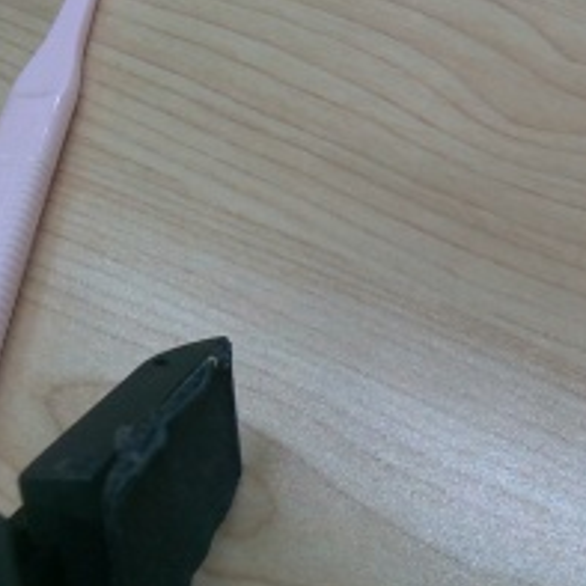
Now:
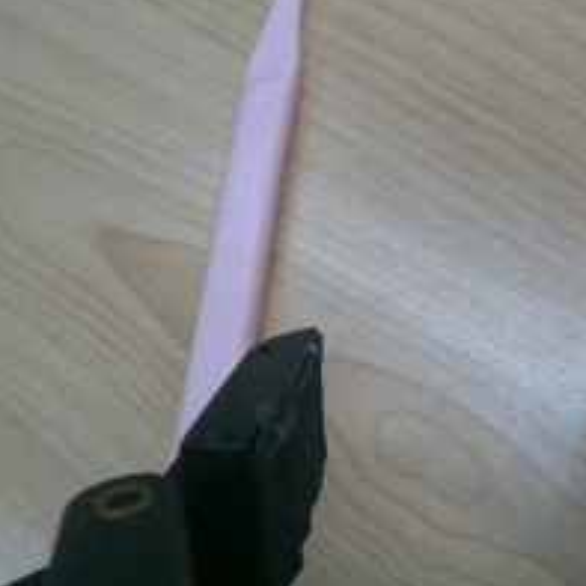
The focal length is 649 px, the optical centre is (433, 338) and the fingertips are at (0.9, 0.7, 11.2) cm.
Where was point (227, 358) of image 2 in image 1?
out of view
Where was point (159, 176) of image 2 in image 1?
out of view
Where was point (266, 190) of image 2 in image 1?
[22, 205]
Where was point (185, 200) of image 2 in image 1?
out of view
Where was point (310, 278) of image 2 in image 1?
[70, 298]
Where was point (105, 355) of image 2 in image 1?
out of view
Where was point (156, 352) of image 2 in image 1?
out of view
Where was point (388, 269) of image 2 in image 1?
[161, 281]
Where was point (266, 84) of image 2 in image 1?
[32, 101]
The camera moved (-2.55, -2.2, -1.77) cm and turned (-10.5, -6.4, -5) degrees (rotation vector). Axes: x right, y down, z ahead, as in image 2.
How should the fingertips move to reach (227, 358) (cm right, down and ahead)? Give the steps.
Same point in image 1: out of view, so can't triangulate
Estimated depth ≈ 13.0 cm
Right of the camera = (x - centre x) × depth / focal length = (227 - 433) × 13.0 / 649 = -4.1 cm
Down from the camera = (y - centre y) × depth / focal length = (358 - 338) × 13.0 / 649 = 0.4 cm
From the fingertips = (right, down, depth) - fingertips = (-4.1, 0.4, 13.0) - (0.9, 0.7, 11.2) = (-5.0, -0.3, 1.8) cm
Is that point where the fingertips would close? no
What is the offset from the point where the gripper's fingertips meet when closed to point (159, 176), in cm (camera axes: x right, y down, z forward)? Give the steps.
Same point in image 1: out of view, so can't triangulate
Estimated depth ≈ 15.2 cm
Right of the camera = (x - centre x) × depth / focal length = (159 - 433) × 15.2 / 649 = -6.4 cm
Down from the camera = (y - centre y) × depth / focal length = (176 - 338) × 15.2 / 649 = -3.8 cm
From the fingertips = (right, down, depth) - fingertips = (-6.4, -3.8, 15.2) - (0.9, 0.7, 11.2) = (-7.3, -4.5, 4.0) cm
Is that point where the fingertips would close? no
